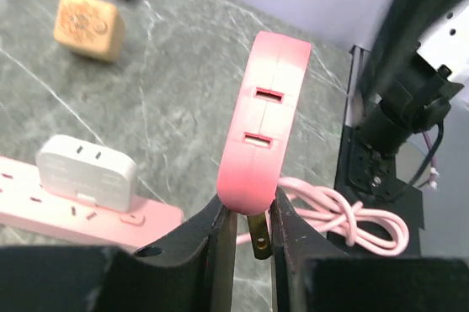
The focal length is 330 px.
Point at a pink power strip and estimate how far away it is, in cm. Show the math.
Location: (263, 119)
Edge pixels: (239, 212), (283, 35)
Size in the image = √((283 − 239)² + (212 − 35)²) = 182 px
Actual size ≈ 5.1 cm
Distance from the camera = focal length × actual size ÷ size in the image = 330 × 5.1 ÷ 182 = 9.2 cm
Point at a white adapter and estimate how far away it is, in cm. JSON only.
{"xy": [82, 171], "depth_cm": 22.7}
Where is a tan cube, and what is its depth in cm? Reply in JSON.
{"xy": [88, 25], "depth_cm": 34.9}
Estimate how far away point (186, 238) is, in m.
0.09
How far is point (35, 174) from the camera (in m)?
0.26
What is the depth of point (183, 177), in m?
0.34
